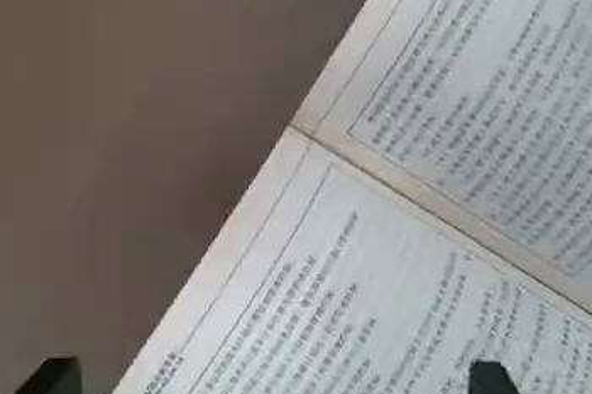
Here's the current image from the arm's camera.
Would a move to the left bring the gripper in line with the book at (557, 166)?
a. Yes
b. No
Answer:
b. No
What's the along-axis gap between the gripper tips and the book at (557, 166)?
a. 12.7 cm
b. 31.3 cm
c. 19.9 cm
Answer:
a. 12.7 cm
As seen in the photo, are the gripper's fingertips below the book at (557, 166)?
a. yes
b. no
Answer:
a. yes
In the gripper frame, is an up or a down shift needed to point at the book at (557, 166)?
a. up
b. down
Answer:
a. up
